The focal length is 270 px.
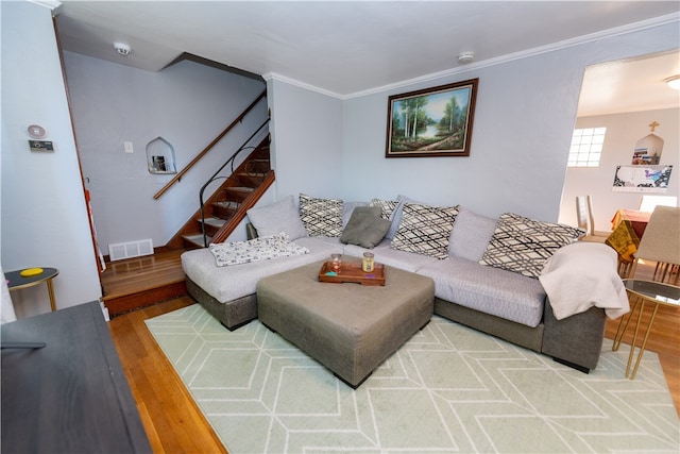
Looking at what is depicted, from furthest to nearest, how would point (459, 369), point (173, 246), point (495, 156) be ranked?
point (173, 246)
point (495, 156)
point (459, 369)

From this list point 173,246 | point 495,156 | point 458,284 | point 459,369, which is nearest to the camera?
point 459,369

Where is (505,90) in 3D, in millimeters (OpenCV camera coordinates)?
(1606, -1322, 2629)

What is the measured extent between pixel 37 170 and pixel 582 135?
813 cm

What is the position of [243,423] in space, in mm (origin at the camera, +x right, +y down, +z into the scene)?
(-488, 999, 1374)

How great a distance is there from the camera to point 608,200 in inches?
209

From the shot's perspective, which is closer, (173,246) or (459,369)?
(459,369)

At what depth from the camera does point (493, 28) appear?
2.06 meters

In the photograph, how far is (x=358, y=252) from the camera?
2844mm

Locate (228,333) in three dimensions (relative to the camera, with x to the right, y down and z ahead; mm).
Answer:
(-872, 835, 2125)

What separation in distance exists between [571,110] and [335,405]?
292 cm

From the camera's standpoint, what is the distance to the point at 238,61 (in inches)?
110

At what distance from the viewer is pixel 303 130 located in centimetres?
356

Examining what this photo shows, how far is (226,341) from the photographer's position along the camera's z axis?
2.02 metres

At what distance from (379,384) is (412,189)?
7.88ft

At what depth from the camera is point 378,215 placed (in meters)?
3.12

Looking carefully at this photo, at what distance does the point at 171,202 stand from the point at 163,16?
230 centimetres

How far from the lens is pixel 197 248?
132 inches

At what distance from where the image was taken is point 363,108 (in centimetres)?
380

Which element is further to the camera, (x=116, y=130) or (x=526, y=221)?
(x=116, y=130)

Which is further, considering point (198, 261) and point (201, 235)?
point (201, 235)

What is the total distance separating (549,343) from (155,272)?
3535 mm

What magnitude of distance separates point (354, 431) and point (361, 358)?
33cm
